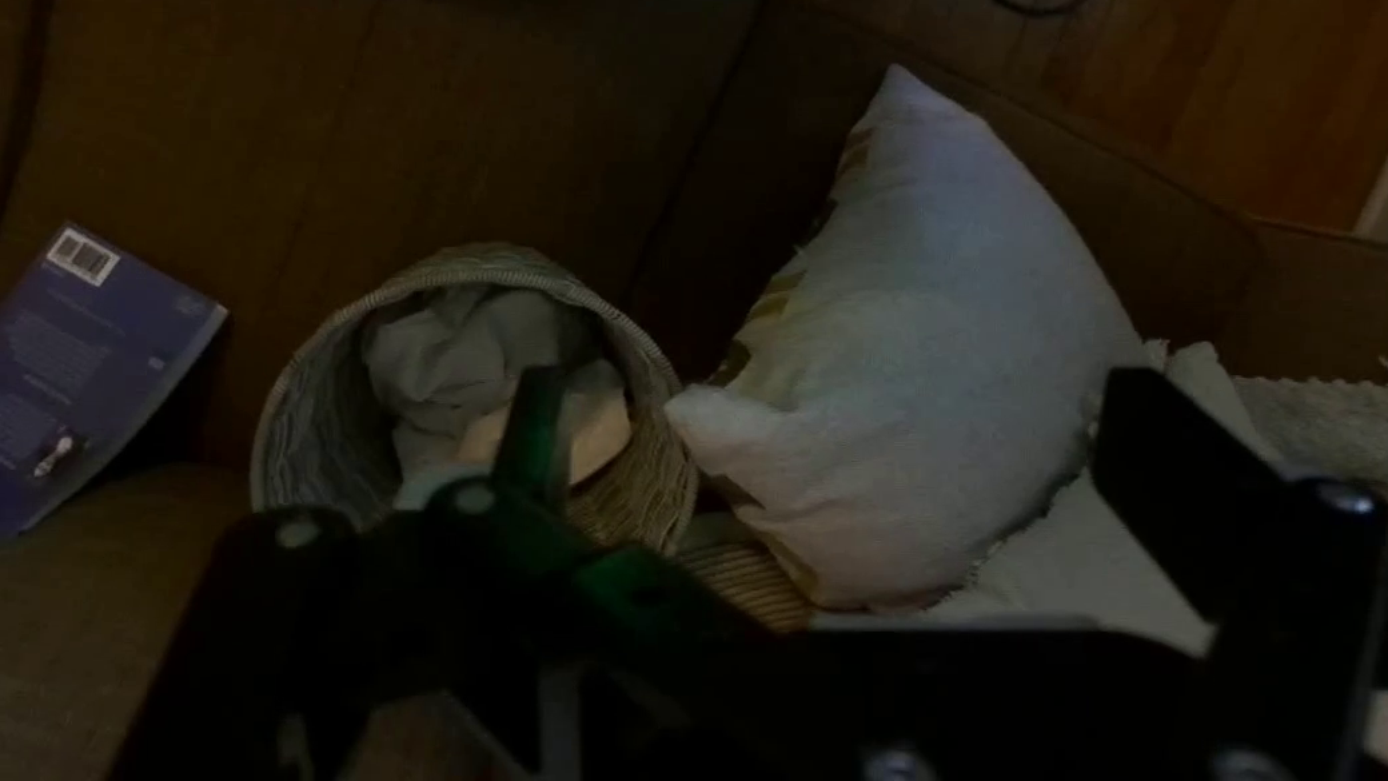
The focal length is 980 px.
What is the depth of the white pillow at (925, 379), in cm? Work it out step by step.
Real size ≈ 24.5 cm
Opposite edges: (773, 279), (1070, 474)
Size in the image = sqrt((1070 - 773)^2 + (474 - 279)^2) = 355 px
Depth = focal length * real size / size in the image = 980 * 24.5 / 355 = 67.6 cm
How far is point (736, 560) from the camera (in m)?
0.740
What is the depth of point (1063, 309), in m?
0.717
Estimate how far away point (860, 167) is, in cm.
81.3
